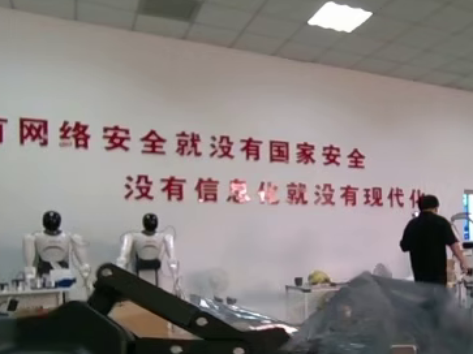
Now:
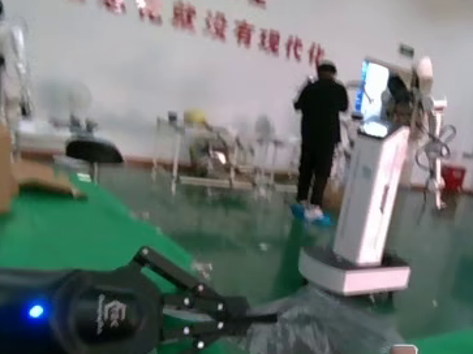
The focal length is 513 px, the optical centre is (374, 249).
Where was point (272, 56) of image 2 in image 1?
[378, 209]
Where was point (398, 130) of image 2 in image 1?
out of view
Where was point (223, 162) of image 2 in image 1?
[349, 314]
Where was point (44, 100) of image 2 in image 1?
[193, 289]
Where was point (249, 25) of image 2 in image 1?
[353, 188]
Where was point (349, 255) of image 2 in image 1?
out of view
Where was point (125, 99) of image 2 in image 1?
[257, 275]
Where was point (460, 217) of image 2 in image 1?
out of view
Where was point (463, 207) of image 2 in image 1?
out of view
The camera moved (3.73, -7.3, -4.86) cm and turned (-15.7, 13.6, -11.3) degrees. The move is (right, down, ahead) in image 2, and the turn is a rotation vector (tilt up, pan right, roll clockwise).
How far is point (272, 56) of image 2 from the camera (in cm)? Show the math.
Same point in image 1: (378, 209)
Lens distortion: small
With the camera's turn undone = (378, 209) rotated by (15.7, -13.6, 11.3) degrees = (274, 47)
Parallax in y = 47 - 56 = -9 px, too small to triangulate
Depth ~ 617.5 cm
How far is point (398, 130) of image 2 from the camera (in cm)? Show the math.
Same point in image 1: out of view, so can't triangulate
Depth ~ 315.3 cm
